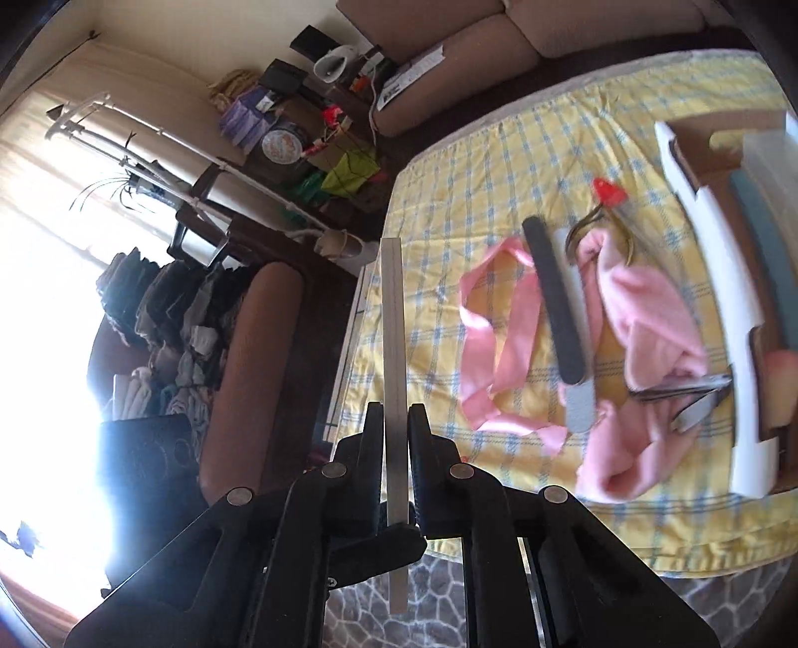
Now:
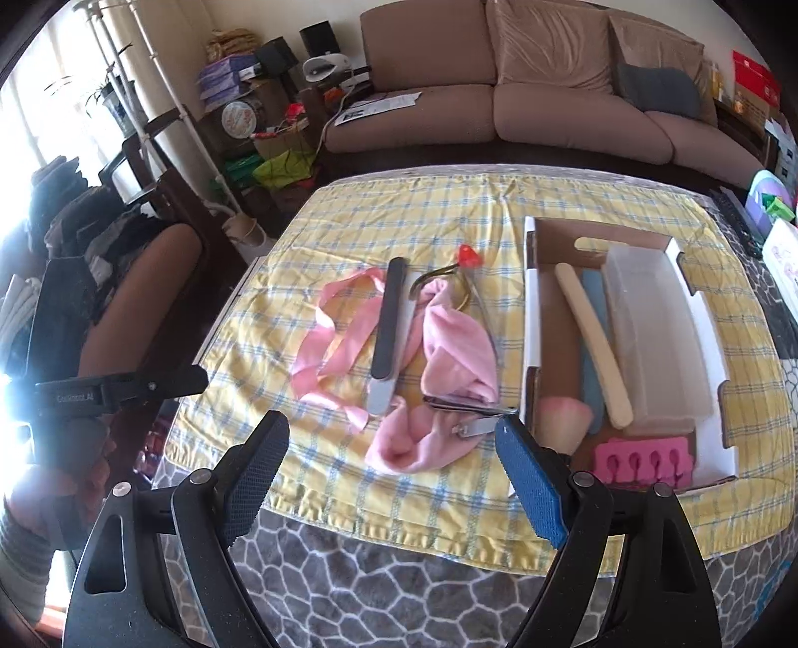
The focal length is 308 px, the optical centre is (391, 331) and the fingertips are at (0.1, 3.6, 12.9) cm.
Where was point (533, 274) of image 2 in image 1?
[707, 193]
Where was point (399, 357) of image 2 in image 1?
[588, 346]
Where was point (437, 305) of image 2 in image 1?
[613, 267]
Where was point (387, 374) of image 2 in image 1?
[582, 374]
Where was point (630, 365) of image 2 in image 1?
out of view
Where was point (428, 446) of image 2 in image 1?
[654, 459]
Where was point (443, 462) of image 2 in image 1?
[669, 471]
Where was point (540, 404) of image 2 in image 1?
[766, 371]
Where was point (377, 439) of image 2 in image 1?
[592, 465]
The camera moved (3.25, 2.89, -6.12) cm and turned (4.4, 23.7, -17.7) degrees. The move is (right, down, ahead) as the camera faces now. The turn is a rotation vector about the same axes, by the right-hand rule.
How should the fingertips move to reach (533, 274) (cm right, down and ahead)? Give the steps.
Match in image 1: (707, 193)
Lens distortion: too large to triangulate
Estimated depth ~ 22.7 cm
Right of the camera ~ 11.5 cm
Down from the camera ~ -4.6 cm
Offset = (right, down, depth) - fingertips = (11.5, -4.6, 22.7) - (0.1, 3.6, 12.9) = (11.4, -8.2, 9.8) cm
If I closed now, would that point be between the fingertips? no
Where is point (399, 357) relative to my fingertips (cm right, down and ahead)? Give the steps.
Match in image 1: (588, 346)
Lens distortion: too large to triangulate
Estimated depth ~ 26.7 cm
Right of the camera = (x - centre x) * depth / focal length = (399 - 391) * 26.7 / 308 = 0.7 cm
Down from the camera = (y - centre y) * depth / focal length = (357 - 331) * 26.7 / 308 = 2.3 cm
Offset = (right, down, depth) - fingertips = (0.7, 2.3, 26.7) - (0.1, 3.6, 12.9) = (0.6, -1.3, 13.8) cm
If I closed now, would that point be between the fingertips? no
